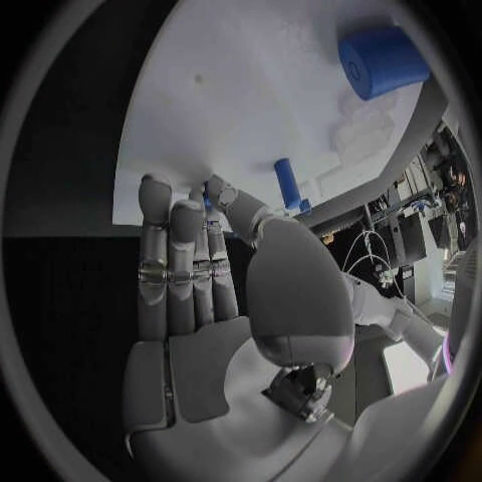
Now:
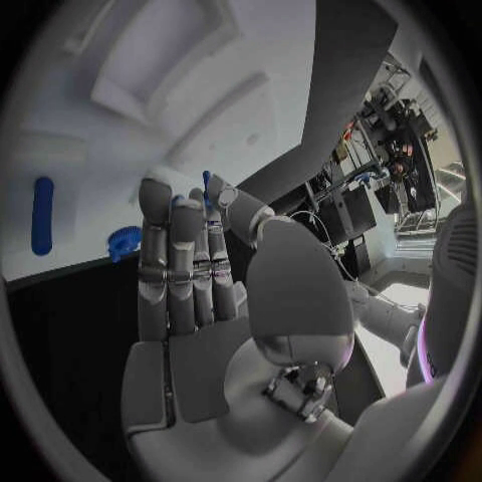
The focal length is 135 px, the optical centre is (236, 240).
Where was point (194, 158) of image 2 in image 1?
[330, 179]
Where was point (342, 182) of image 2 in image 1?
[399, 207]
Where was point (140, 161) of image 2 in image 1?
[310, 173]
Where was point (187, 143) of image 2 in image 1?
[334, 172]
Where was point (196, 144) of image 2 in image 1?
[337, 173]
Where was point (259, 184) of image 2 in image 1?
[340, 200]
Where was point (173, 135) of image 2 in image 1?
[332, 166]
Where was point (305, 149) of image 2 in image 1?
[378, 179]
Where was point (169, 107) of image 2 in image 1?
[340, 155]
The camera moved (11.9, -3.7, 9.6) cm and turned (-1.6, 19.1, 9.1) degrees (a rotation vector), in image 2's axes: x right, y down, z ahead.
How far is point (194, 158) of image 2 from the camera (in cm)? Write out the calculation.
Same point in image 1: (330, 179)
Lens distortion: too large to triangulate
Depth by eye ~ 12.8 cm
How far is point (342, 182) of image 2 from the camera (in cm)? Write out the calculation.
Same point in image 1: (399, 207)
Lens distortion: too large to triangulate
Depth by eye ~ 80.0 cm
